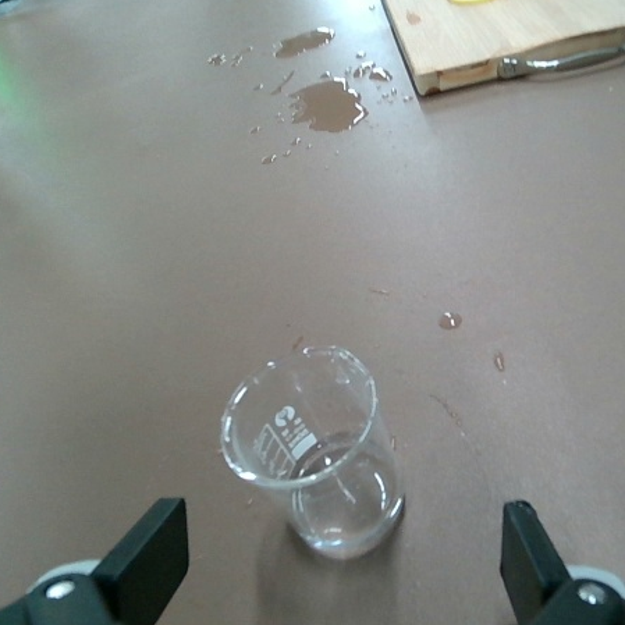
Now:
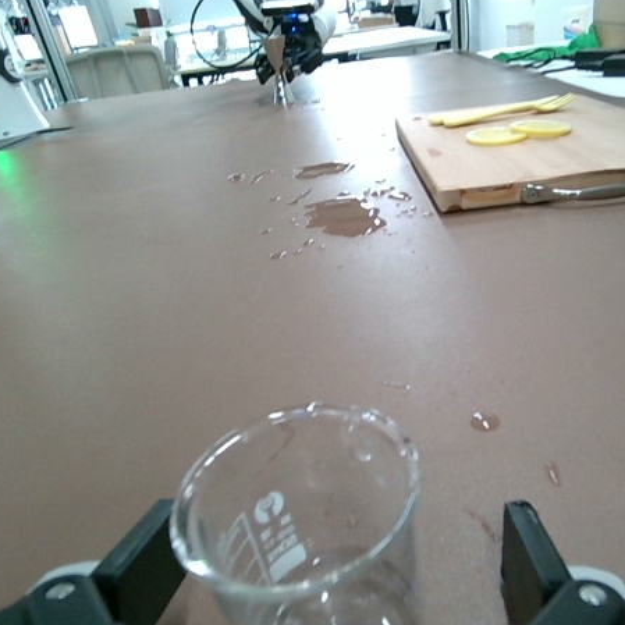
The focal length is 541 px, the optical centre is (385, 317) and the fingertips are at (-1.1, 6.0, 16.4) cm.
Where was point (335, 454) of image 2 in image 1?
[325, 379]
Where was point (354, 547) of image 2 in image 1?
[348, 431]
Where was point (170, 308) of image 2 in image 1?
[182, 225]
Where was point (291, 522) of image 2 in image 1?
[302, 422]
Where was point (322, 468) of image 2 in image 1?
[317, 388]
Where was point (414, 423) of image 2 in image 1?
[393, 325]
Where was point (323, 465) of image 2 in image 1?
[318, 386]
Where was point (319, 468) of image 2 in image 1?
[315, 388]
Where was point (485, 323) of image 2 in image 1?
[456, 224]
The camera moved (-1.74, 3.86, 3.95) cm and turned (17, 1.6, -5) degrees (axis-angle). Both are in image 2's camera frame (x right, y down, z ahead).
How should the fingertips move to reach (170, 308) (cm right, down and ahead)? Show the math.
In image 1: (182, 225)
Lens distortion: small
With the camera's turn undone = (182, 225) rotated by (-17, -1.6, 5) degrees = (169, 368)
Parallax in y = 368 - 308 = 60 px
Pixels from centre = 368 - 317 = 51 px
Depth = (focal length * move down - pixels from centre * move ahead) / parallax = (541 * 3.86 - 51 * 3.95) / 60 = (2088.26 - 201.45) / 60 = 1886.81 / 60 = 31.4 cm
Right of the camera = (x - centre x) * depth / focal length = (170 - 385) * 31.4 / 541 = -12.5 cm
Down from the camera = (y - centre y) * depth / focal length = (308 - 317) * 31.4 / 541 = -0.5 cm
Offset = (right, down, depth) - fingertips = (-12.5, -0.5, 31.4) - (-1.1, 6.0, 16.4) = (-11.4, -6.5, 15.0) cm
If I closed now, would that point be between the fingertips? no
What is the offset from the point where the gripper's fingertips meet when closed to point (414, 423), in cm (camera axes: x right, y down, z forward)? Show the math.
In image 1: (393, 325)
Lens distortion: small
With the camera's turn undone = (393, 325) rotated by (-17, -1.6, 5) degrees = (370, 491)
Parallax in y = 491 - 423 = 68 px
Pixels from centre = 491 - 317 = 174 px
Depth = (focal length * move down - pixels from centre * move ahead) / parallax = (541 * 3.86 - 174 * 3.95) / 68 = (2088.26 - 687.3) / 68 = 1400.96 / 68 = 20.6 cm
Right of the camera = (x - centre x) * depth / focal length = (414 - 385) * 20.6 / 541 = 1.1 cm
Down from the camera = (y - centre y) * depth / focal length = (423 - 317) * 20.6 / 541 = 4.0 cm
Offset = (right, down, depth) - fingertips = (1.1, 4.0, 20.6) - (-1.1, 6.0, 16.4) = (2.2, -2.0, 4.2) cm
If I closed now, would that point be between the fingertips? no
